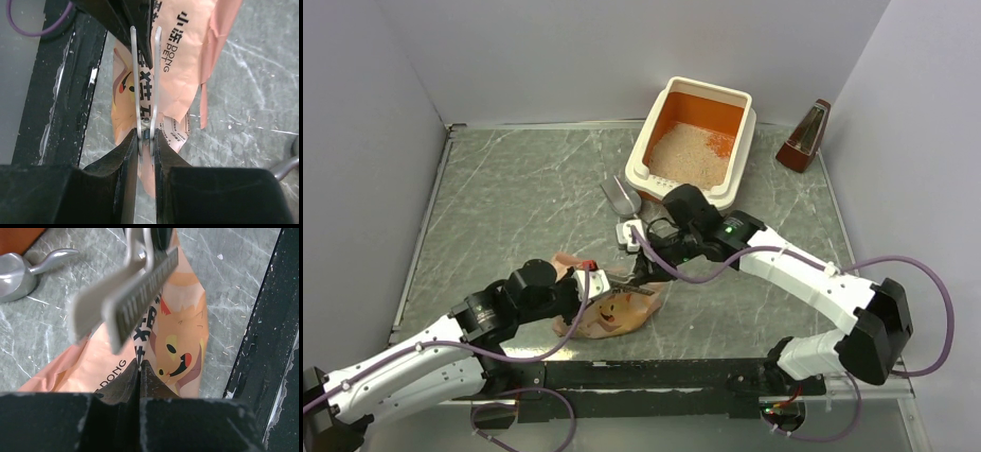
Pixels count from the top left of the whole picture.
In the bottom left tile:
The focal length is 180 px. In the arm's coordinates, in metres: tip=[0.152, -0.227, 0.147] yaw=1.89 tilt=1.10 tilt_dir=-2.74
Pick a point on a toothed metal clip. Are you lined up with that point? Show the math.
Toothed metal clip: pixel (136, 289)
Going straight down, the gripper lands at: (141, 363)
Offset right in the image ~ 0.013 m (measured parallel to the ground, though from here the point appears left of the landing spot)
Offset up in the image ~ 0.023 m
Image right, in the arm's axes = (cos(yaw), sin(yaw)) = (cos(1.89), sin(1.89)) = (-0.314, 0.949)
Image up, in the arm's axes = (-sin(yaw), cos(yaw)) = (-0.949, -0.314)
Move = offset right * image right + offset up * image up = 0.013 * (-0.314, 0.949) + 0.023 * (-0.949, -0.314) = (-0.026, 0.005) m
Goal = tip + move = (0.152, -0.227) + (-0.026, 0.005) = (0.126, -0.222) m
Length of the move = sqrt((-0.026)**2 + 0.005**2) = 0.026 m
Lined up (within 0.02 m)? 0.026 >= 0.02, so no
